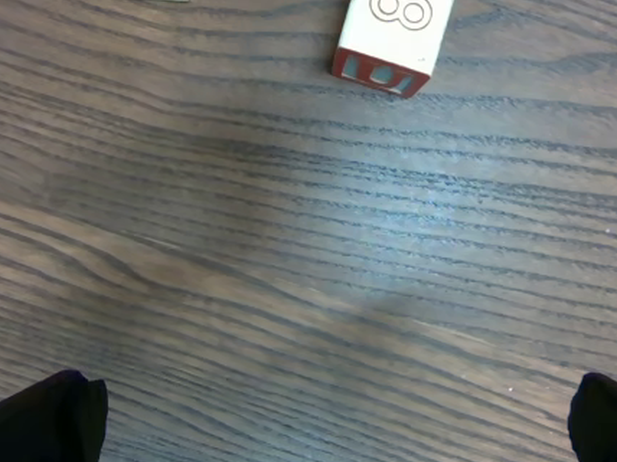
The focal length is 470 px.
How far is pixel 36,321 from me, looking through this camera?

17.0 cm.

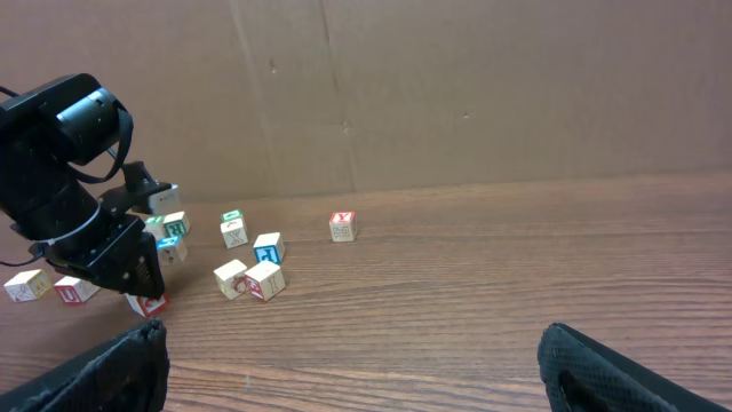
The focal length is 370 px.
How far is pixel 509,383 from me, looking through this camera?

28.0 cm.

